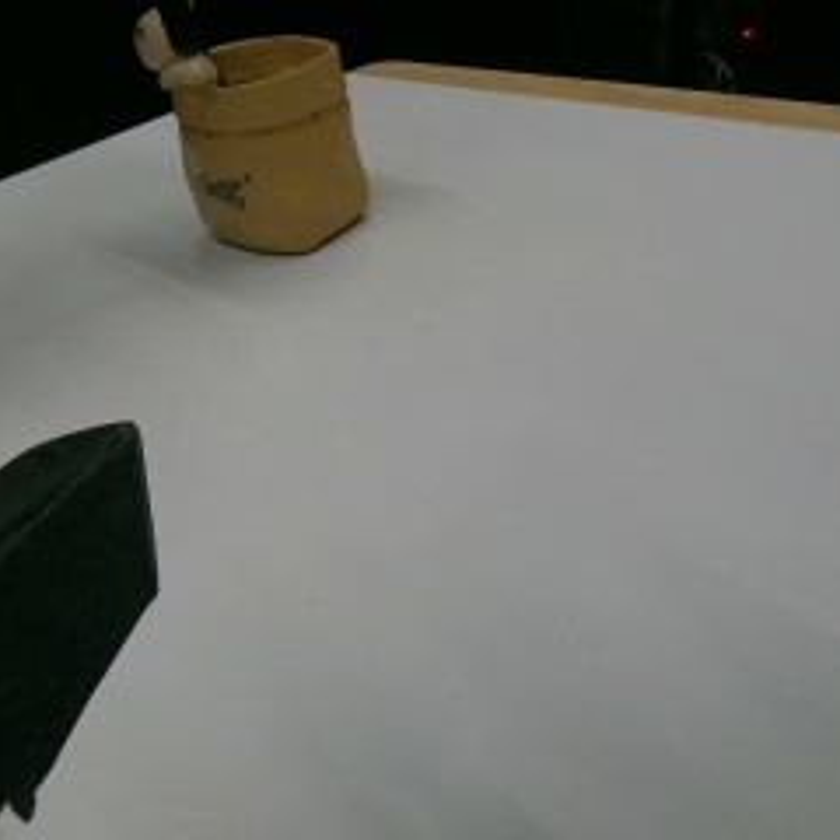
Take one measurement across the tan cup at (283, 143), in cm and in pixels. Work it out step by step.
Real size: about 7.4 cm
Edge pixels: (187, 165), (351, 129)
Size in the image = sqrt((351 - 187)^2 + (165 - 129)^2) = 168 px
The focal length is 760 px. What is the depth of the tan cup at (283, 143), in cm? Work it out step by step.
Depth = focal length * real size / size in the image = 760 * 7.4 / 168 = 33.5 cm
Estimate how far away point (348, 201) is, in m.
0.348
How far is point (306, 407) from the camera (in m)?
0.256
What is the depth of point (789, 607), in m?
0.171
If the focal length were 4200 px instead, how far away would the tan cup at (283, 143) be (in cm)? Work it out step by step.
Depth = focal length * real size / size in the image = 4200 * 7.4 / 168 = 185.0 cm
